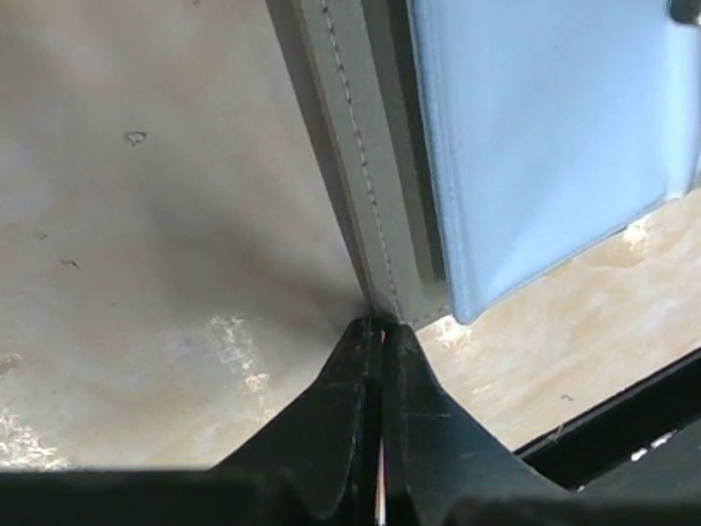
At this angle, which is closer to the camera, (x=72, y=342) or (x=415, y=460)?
(x=415, y=460)

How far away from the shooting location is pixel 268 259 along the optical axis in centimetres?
13.0

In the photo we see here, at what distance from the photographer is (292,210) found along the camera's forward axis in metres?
0.126

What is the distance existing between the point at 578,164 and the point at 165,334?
0.080 meters

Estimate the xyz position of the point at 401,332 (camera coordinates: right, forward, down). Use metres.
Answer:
(0.009, 0.136, 0.012)

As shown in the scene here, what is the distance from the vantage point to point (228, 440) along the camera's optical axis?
0.154m

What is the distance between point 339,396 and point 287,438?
1.5cm

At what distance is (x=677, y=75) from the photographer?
134mm

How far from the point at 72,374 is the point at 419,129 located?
71 millimetres

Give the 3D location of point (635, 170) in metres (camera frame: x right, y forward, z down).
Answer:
(0.056, 0.144, -0.018)

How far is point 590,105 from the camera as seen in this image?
129mm

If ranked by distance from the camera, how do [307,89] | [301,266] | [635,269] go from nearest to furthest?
[307,89] < [301,266] < [635,269]

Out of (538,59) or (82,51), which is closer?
(82,51)

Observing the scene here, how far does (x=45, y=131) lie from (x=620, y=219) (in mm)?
108

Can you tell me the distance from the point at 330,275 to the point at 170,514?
10.6cm

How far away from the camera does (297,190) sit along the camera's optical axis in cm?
12.4

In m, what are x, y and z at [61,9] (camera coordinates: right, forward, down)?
(-0.035, 0.093, -0.031)

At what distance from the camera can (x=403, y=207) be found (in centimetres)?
13.1

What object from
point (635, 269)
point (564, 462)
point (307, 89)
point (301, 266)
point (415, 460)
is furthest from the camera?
point (564, 462)

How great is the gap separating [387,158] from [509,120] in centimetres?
2.1

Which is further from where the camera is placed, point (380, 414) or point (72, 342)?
point (72, 342)

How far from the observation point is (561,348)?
18.4cm

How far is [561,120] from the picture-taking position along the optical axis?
12.8cm
